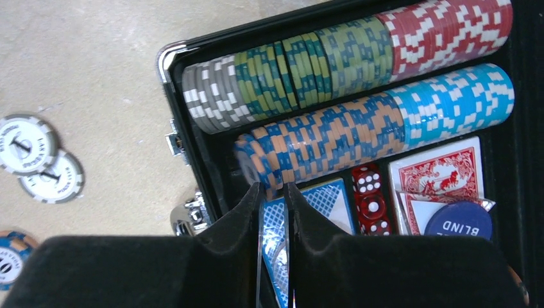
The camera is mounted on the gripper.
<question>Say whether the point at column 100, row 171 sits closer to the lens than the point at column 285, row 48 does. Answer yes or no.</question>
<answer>no</answer>
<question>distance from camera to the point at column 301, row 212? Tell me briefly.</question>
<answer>Around 9.9 centimetres.</answer>
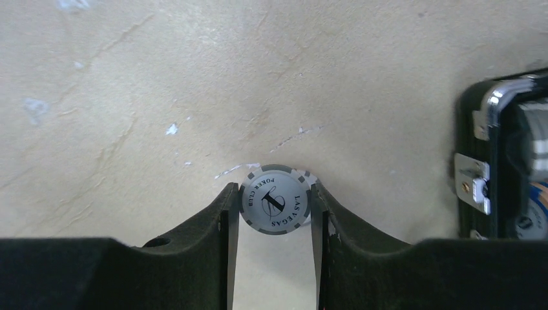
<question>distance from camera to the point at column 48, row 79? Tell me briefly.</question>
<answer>Around 16.5 centimetres.</answer>
